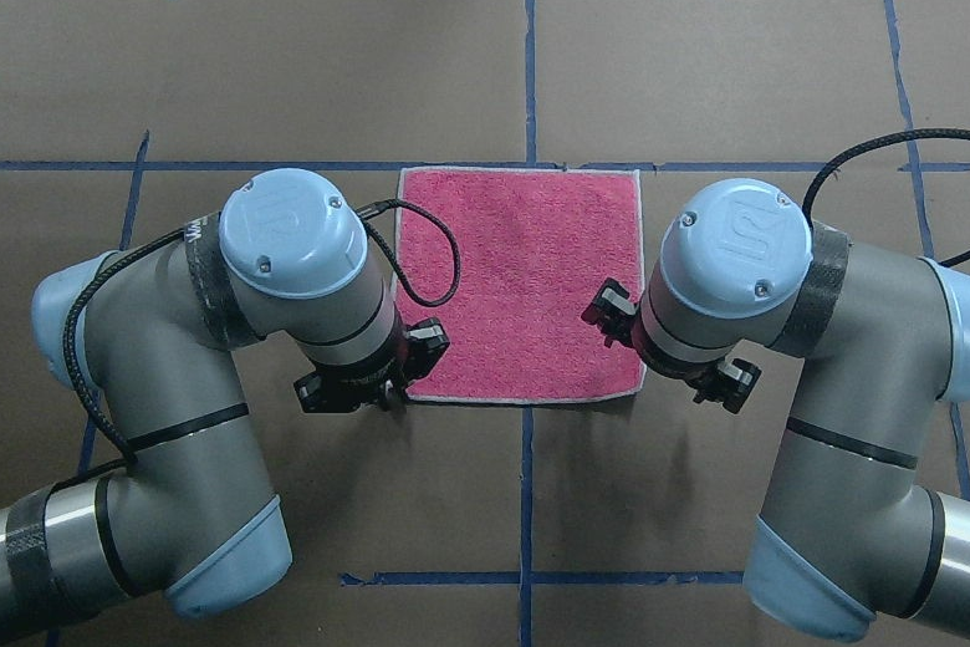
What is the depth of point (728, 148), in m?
0.903
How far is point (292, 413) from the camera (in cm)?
80.2
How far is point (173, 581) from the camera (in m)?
0.500
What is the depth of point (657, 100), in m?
0.929
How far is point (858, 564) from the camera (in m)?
0.474
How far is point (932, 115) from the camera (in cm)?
92.8
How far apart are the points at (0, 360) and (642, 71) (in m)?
0.696
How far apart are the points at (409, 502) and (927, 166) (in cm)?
61.5
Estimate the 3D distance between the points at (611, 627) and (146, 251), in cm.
48.3
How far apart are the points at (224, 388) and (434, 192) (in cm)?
40.1
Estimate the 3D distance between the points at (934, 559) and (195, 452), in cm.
41.6
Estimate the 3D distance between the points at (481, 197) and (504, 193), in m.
0.023
